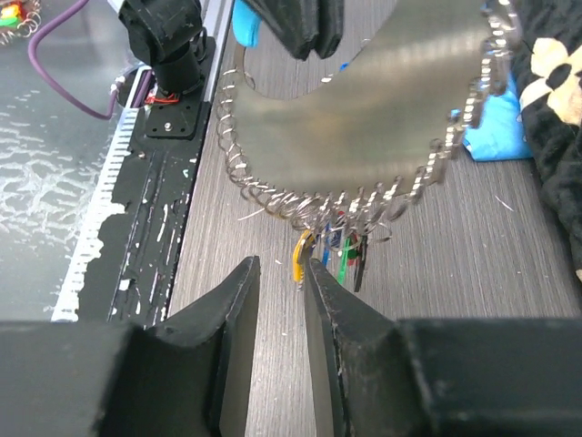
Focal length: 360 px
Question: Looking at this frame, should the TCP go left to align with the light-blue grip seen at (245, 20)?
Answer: Yes.

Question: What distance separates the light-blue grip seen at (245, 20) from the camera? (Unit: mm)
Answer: The camera is 182mm from the light-blue grip seen at (245, 20).

